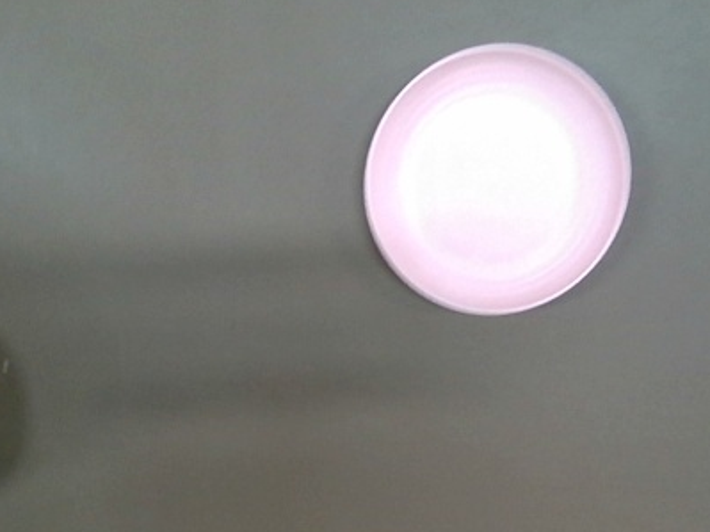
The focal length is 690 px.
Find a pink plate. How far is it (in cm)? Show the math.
Position in the image: (497, 178)
Endpoints: (497, 45), (497, 315)
Apparent size = 315 − 45 = 270 px
Actual size ≈ 20.1 cm
Distance from the camera = focal length × actual size / apparent size = 690 × 20.1 / 270 = 51.4 cm
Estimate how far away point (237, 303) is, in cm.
58.4
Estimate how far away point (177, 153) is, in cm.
55.1
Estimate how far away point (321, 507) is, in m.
0.634
